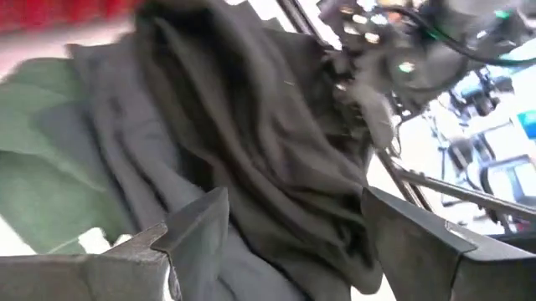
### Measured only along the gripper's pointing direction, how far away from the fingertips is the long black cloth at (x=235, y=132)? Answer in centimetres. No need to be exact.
14 centimetres

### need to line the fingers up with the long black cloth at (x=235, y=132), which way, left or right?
Left

